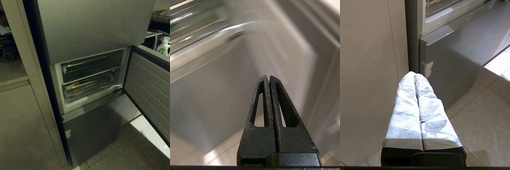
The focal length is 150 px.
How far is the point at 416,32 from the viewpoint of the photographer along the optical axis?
2.064 feet

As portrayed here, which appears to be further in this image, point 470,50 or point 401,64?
point 470,50

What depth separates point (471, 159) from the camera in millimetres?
1126

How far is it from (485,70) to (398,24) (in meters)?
1.35

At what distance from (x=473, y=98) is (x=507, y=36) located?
0.71 meters

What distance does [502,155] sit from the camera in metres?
1.16

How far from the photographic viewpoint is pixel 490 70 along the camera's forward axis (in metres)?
1.71

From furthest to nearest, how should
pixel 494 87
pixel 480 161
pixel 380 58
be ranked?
pixel 494 87 → pixel 480 161 → pixel 380 58

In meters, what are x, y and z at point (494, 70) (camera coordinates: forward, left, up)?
(1.708, -0.707, 0.148)

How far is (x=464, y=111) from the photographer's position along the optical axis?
4.497 feet

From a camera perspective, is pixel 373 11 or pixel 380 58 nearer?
pixel 373 11

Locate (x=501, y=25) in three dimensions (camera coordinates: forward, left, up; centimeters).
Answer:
(128.5, -57.9, 46.1)

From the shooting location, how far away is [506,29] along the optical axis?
1460 millimetres

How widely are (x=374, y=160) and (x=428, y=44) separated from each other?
901 mm

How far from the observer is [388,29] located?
53.8 centimetres

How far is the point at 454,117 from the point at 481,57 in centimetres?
51.2

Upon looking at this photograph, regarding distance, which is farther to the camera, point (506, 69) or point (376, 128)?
point (506, 69)

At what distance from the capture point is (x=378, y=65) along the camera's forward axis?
607mm

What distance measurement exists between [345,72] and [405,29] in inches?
11.21

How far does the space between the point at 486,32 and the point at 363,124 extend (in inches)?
34.15

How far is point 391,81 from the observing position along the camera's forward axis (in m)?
0.73

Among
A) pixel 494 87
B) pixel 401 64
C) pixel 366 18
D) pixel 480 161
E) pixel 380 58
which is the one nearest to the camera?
pixel 366 18

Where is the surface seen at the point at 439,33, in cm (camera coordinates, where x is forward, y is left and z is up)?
(67.3, -5.9, 22.0)
